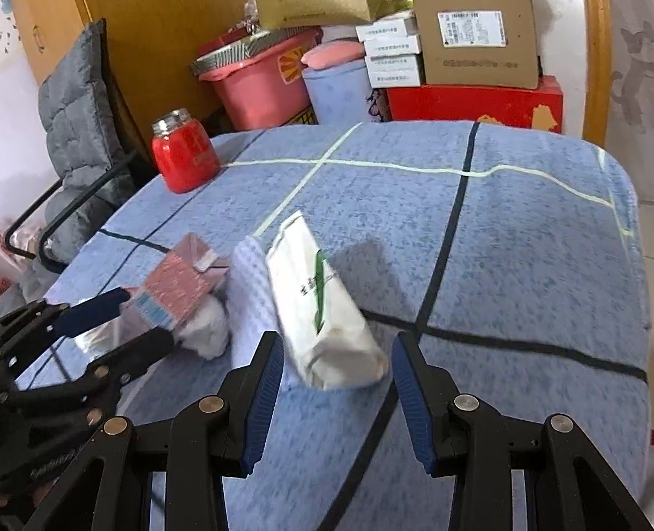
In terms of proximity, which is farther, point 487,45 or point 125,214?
point 487,45

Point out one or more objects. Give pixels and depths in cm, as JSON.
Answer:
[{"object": "grey chair", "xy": [80, 113], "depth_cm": 42.8}]

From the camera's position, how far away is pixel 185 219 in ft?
1.124

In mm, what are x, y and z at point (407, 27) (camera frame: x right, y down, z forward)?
(156, -470, 513)

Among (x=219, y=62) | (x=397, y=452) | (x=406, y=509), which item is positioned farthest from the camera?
(x=219, y=62)

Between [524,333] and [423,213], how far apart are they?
0.411ft

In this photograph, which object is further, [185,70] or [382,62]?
[185,70]

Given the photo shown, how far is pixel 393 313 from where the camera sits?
18.8 centimetres

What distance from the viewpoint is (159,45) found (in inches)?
23.73

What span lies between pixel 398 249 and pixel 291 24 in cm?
68.4

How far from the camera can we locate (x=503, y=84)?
515 millimetres

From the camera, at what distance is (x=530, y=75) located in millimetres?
475

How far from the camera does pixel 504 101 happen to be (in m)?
0.532

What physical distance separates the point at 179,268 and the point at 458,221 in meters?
0.194

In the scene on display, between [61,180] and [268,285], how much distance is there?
86.7 centimetres

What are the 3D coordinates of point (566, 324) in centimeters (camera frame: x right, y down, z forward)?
(13.0, 3.3, 14.4)

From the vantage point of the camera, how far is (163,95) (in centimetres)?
66.5

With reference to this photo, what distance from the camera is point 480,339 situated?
6.23 inches
